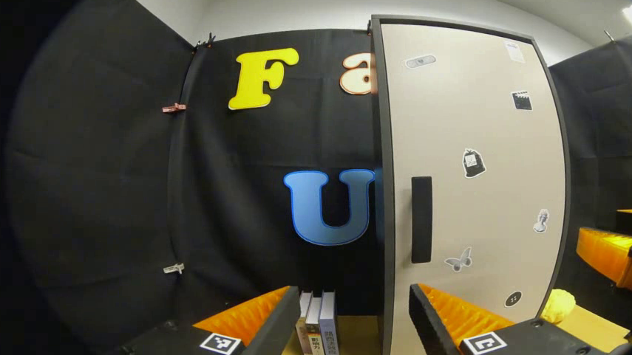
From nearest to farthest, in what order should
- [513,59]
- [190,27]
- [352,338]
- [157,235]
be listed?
[513,59] < [352,338] < [157,235] < [190,27]

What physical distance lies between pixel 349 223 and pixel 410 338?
50.1cm

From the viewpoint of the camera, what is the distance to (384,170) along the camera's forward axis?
34.1 cm

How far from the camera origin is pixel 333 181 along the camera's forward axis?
80.2 centimetres

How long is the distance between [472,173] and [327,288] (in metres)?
0.71

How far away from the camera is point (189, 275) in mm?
821

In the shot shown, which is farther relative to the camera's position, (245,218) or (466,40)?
(245,218)

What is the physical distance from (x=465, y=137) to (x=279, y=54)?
847 mm

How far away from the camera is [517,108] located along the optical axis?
0.932ft

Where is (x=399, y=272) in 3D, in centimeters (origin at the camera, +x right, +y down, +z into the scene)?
(12.6, 17.2, 32.7)

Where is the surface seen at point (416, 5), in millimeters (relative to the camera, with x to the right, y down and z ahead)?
(455, -997, 807)

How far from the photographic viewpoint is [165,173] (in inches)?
31.22

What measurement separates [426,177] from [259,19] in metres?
1.15

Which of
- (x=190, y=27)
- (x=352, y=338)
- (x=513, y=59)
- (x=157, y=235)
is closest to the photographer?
(x=513, y=59)

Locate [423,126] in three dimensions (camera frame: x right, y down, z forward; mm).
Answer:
(161, -89, 325)

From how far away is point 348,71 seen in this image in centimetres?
82.8

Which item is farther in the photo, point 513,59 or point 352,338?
point 352,338

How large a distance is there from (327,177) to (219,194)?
41.4 cm

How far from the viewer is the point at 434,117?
0.32 metres

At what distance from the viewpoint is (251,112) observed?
0.85 meters

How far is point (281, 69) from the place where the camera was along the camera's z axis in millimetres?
850

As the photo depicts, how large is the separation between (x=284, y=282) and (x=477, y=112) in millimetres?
855

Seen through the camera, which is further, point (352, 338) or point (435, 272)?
point (352, 338)
